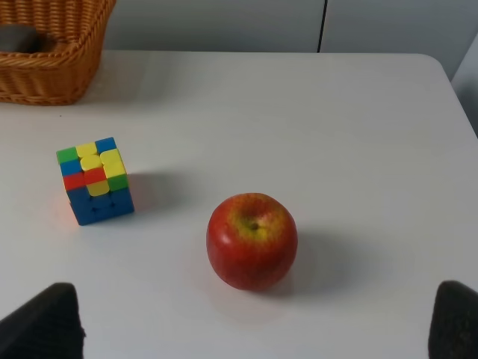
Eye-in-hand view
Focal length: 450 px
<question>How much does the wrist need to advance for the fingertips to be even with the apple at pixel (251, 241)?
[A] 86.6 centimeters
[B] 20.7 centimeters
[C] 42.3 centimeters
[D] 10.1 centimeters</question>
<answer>[B]</answer>
